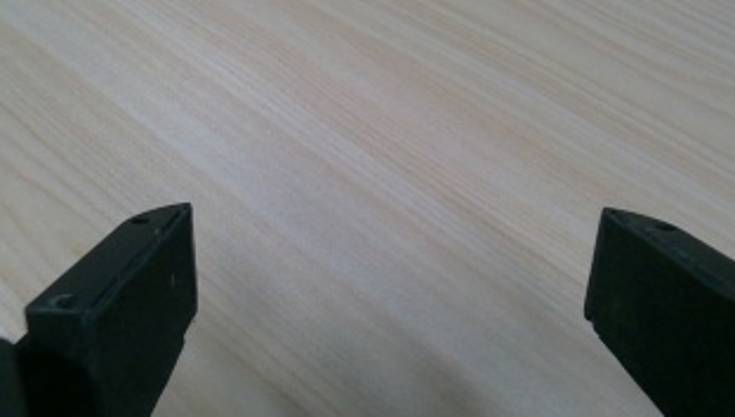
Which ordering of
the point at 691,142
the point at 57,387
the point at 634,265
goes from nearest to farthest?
the point at 57,387 < the point at 634,265 < the point at 691,142

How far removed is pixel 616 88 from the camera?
0.193 m

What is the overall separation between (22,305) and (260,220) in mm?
63

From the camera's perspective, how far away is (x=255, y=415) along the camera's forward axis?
121 millimetres

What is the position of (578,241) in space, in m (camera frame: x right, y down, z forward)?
(0.063, 0.010, 0.157)

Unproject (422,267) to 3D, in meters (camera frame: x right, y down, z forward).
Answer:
(0.015, 0.016, 0.145)

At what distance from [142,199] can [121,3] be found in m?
0.083

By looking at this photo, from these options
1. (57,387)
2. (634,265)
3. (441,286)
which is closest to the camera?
(57,387)

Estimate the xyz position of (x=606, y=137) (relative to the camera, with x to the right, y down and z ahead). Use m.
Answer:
(0.082, -0.025, 0.180)

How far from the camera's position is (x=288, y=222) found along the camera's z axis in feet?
0.478

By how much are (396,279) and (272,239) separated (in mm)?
36

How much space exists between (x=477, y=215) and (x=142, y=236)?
0.103 m

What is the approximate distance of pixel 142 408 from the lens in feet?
0.243

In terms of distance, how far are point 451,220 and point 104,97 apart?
11.5 centimetres

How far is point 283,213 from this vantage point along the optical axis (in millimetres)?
147

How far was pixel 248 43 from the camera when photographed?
0.580 ft

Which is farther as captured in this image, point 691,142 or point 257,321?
point 691,142

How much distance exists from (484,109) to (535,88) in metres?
0.024

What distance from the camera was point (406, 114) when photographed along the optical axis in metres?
0.171

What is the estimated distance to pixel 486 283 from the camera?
0.478 ft

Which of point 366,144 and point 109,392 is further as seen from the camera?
point 366,144

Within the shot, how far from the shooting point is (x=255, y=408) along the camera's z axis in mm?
122

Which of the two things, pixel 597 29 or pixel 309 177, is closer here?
pixel 309 177
